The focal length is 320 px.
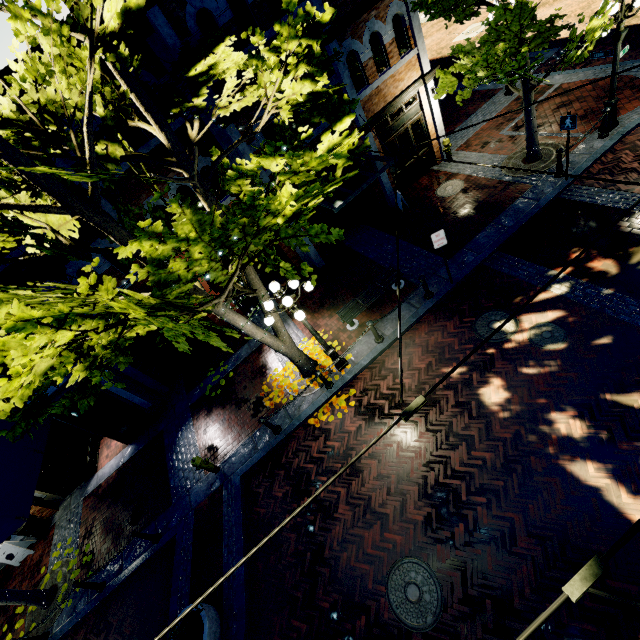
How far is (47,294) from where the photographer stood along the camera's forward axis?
192 inches

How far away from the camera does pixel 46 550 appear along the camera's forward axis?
1102 cm

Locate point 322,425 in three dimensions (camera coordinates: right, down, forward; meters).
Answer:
(0.07, 2.93, 8.88)

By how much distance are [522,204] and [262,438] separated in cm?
1076

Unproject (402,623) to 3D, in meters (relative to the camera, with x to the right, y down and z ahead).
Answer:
(1.46, 5.38, 5.67)

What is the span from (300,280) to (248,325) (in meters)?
5.26

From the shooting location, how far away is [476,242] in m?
10.0

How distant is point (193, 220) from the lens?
4.86 m

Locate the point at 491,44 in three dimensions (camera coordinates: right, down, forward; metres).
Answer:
(4.58, -7.35, 8.54)

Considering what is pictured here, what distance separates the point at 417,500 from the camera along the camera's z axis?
670cm

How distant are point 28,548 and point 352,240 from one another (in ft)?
54.7

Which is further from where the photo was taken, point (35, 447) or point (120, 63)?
point (35, 447)

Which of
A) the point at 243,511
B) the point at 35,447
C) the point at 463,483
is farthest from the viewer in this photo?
the point at 35,447

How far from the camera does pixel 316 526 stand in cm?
736

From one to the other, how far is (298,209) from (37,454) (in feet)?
33.1

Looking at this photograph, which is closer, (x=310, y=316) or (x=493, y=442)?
(x=493, y=442)

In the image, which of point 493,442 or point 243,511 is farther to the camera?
point 243,511

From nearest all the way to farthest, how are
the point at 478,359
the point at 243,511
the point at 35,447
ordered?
1. the point at 478,359
2. the point at 243,511
3. the point at 35,447

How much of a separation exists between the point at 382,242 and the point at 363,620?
10.8m

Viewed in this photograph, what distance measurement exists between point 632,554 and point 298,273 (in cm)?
1126

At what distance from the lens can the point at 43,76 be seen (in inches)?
188

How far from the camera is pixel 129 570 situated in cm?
888

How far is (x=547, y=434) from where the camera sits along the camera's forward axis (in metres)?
6.31
